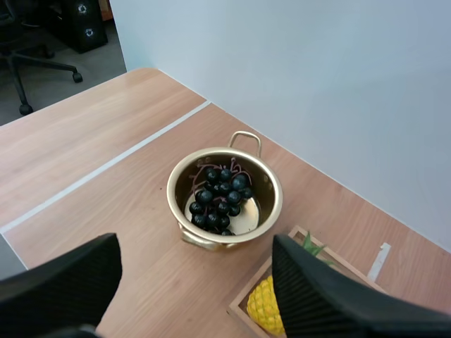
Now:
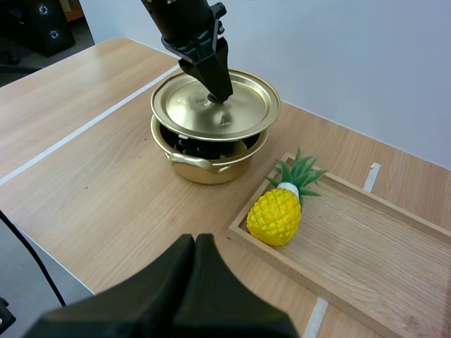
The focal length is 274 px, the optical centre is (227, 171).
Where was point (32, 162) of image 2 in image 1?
[52, 200]
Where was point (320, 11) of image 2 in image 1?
[349, 90]
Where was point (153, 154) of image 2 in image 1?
[167, 206]
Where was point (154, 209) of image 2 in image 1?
[160, 269]
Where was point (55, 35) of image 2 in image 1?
[90, 33]
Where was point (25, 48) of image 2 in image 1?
[61, 43]
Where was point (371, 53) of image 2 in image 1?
[396, 139]
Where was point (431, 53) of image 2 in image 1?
out of view
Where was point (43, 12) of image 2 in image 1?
[81, 11]
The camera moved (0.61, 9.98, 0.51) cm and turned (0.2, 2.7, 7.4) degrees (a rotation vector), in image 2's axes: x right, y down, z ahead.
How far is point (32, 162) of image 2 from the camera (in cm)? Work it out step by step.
Same point in image 1: (52, 200)
Lens distortion: small
Without the rotation = (52, 200) rotated by (-0.2, -2.7, -7.4) degrees = (39, 226)
Parallax in y = 226 - 162 = 64 px
Pixels from centre = 226 - 171 = 55 px
Depth = (focal length * move down - pixels from centre * move ahead) / parallax = (274 * 9.98 - 55 * 0.51) / 64 = (2734.52 - 28.05) / 64 = 2706.47 / 64 = 42.3 cm
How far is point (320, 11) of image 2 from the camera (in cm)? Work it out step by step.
Same point in image 1: (349, 90)
Lens distortion: small
Without the rotation = (349, 90) rotated by (-0.2, -2.7, -7.4) degrees = (323, 79)
Parallax in y = 79 - 11 = 68 px
Pixels from centre = 79 - 171 = -92 px
Depth = (focal length * move down - pixels from centre * move ahead) / parallax = (274 * 9.98 - (-92) * 0.51) / 68 = (2734.52 - (-46.92)) / 68 = 2781.44 / 68 = 40.9 cm
